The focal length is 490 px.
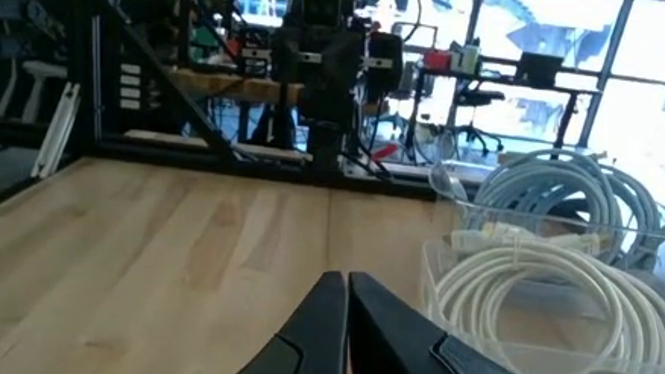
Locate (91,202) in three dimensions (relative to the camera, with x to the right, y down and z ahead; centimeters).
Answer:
(-28.8, 1.9, 57.7)

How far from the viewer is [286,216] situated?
0.624 metres

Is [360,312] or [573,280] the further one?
[573,280]

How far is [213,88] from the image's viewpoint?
1.731 metres

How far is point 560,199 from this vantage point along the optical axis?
54.9 cm

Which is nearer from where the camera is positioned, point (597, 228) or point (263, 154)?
point (597, 228)

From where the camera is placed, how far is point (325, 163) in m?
0.759

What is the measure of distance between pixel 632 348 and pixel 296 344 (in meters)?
0.320

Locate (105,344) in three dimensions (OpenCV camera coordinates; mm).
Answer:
(-164, 113, 343)

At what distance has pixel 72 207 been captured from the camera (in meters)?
0.559

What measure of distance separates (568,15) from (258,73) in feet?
11.741

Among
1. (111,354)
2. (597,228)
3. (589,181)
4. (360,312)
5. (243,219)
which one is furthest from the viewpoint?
(243,219)

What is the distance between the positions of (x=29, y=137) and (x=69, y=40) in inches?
6.86

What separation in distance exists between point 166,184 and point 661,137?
15.926 feet

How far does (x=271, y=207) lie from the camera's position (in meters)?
0.645

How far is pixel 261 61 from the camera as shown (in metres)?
1.882

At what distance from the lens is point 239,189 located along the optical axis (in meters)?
0.692

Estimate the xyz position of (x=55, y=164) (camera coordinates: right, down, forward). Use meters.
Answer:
(-0.380, -0.030, 0.659)

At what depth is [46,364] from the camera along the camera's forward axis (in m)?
0.313

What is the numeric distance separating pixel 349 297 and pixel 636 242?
0.476 metres

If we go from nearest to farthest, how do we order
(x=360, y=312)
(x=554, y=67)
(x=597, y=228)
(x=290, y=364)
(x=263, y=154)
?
(x=290, y=364) → (x=360, y=312) → (x=597, y=228) → (x=263, y=154) → (x=554, y=67)

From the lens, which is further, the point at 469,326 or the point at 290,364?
the point at 469,326

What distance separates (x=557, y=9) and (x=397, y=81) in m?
4.438
